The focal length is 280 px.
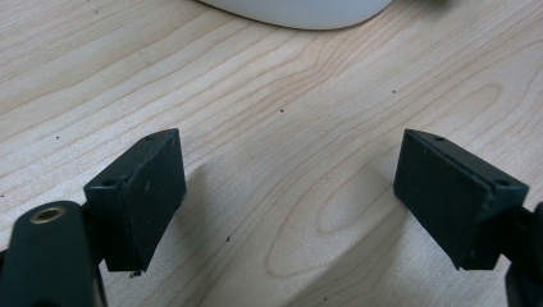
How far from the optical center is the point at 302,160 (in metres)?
0.105

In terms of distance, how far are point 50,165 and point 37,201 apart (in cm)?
1.4

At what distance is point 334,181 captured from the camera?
102 millimetres

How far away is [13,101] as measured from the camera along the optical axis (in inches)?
4.50

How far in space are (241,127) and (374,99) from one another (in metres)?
0.057

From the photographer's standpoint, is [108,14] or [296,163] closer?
[296,163]

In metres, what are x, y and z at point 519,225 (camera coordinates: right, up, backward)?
(0.050, -0.015, -0.055)

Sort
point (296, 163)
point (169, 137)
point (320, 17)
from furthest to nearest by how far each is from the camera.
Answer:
1. point (320, 17)
2. point (296, 163)
3. point (169, 137)

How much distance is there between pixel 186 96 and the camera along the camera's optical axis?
4.59 inches

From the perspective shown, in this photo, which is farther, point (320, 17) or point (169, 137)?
point (320, 17)

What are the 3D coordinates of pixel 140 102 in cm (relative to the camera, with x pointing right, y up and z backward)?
(-5.4, 2.1, -11.5)

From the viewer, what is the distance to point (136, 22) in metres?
0.134

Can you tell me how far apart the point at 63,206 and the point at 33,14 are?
12.9cm

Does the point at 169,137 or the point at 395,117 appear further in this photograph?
the point at 395,117

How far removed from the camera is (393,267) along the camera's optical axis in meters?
0.090

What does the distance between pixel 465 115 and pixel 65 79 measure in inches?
6.73

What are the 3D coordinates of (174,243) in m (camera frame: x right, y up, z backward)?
(-0.032, -0.030, -0.092)

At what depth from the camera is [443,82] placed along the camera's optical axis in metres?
0.122

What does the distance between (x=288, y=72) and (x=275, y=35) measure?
0.91 inches

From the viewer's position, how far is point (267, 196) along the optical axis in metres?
0.099

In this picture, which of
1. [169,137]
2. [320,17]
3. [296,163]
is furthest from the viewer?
[320,17]

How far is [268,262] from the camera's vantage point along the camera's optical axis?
3.54 inches

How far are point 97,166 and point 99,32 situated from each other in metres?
0.071
